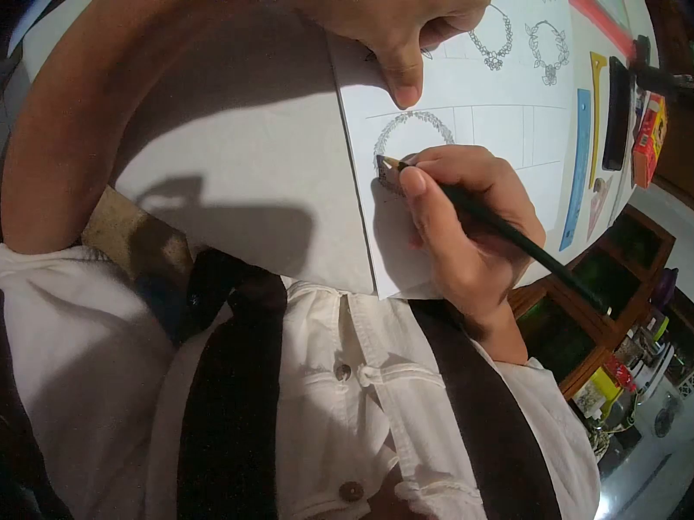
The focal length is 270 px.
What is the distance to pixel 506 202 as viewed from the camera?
4.35 inches

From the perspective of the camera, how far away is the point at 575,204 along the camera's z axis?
230 mm

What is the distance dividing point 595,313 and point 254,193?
942 mm

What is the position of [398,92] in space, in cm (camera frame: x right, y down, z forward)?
(2.9, -9.5, 12.8)

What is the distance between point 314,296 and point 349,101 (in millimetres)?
179

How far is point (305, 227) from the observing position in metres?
0.166

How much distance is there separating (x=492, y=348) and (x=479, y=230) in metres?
0.185

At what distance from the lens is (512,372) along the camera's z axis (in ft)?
0.743

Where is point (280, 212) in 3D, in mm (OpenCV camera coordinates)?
(-40, -28, 157)

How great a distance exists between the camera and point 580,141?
0.181 metres

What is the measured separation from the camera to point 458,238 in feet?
0.438

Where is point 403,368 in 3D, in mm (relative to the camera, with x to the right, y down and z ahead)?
(41, 80, 180)

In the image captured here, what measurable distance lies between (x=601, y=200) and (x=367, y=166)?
1.212ft

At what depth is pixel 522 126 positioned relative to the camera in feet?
0.524

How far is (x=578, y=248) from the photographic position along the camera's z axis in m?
0.285

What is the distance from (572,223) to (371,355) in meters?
0.296

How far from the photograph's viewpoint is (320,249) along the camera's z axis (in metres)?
0.177
